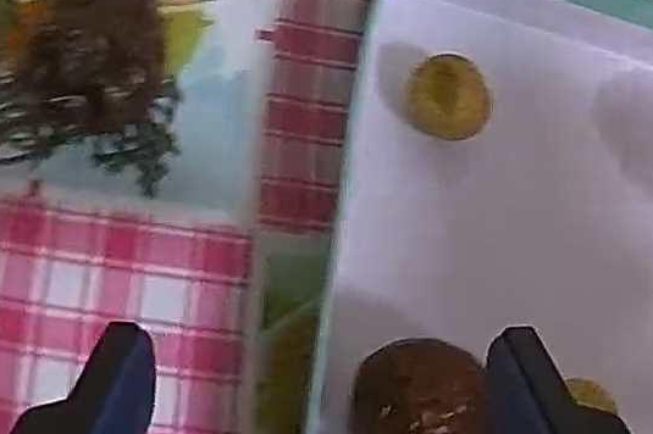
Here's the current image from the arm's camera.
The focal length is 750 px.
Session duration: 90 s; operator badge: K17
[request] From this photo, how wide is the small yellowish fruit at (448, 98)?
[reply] 0.024 m
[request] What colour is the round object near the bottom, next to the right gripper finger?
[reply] Dark brown
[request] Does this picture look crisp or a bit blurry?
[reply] A bit blurry
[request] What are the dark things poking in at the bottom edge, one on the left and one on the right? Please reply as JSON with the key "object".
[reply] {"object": "gripper fingers"}
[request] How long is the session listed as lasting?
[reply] 90 s
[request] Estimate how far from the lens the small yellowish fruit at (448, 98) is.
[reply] 0.204 m
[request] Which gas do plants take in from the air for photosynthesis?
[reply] Carbon dioxide
